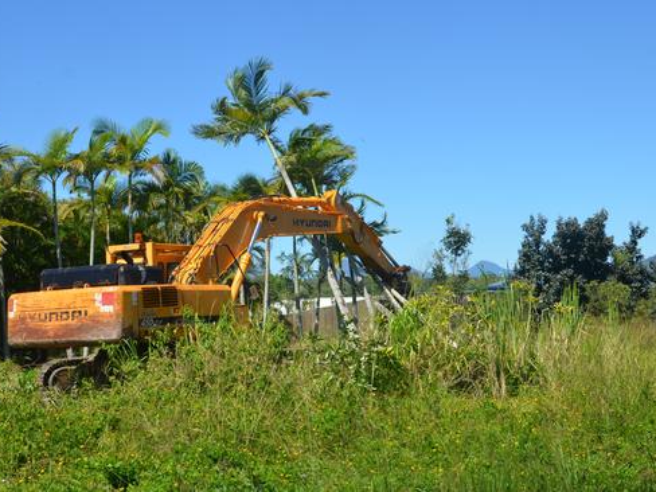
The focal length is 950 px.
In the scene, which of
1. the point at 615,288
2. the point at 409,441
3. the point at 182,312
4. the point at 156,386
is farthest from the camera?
the point at 615,288

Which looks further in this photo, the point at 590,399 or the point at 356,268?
the point at 356,268

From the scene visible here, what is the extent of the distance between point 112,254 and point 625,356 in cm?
809

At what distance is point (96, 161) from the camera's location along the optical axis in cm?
2445

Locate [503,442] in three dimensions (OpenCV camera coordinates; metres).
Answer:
(1.54, 1.73, 8.34)

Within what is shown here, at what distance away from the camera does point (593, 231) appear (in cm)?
2381

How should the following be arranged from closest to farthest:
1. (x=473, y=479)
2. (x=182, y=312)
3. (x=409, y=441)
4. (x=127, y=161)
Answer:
(x=473, y=479) < (x=409, y=441) < (x=182, y=312) < (x=127, y=161)

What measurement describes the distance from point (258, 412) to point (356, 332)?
2722 millimetres

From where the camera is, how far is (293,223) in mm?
17553

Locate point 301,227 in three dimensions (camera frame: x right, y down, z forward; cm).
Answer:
(-49, -34, 1781)

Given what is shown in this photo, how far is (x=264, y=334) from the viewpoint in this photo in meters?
11.9

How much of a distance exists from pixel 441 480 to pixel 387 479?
1.31ft

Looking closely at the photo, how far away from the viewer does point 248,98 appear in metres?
26.1

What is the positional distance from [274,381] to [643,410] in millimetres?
3943

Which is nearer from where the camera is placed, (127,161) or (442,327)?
(442,327)

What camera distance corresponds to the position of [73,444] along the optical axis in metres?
9.09

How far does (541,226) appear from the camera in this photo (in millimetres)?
24300

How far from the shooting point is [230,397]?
10.6 meters

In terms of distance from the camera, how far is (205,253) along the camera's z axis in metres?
15.2

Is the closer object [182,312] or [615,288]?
[182,312]

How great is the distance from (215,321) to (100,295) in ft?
6.51

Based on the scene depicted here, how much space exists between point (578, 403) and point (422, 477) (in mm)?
3568

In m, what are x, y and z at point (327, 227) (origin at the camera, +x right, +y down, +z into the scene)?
(-0.01, -0.36, 18.74)
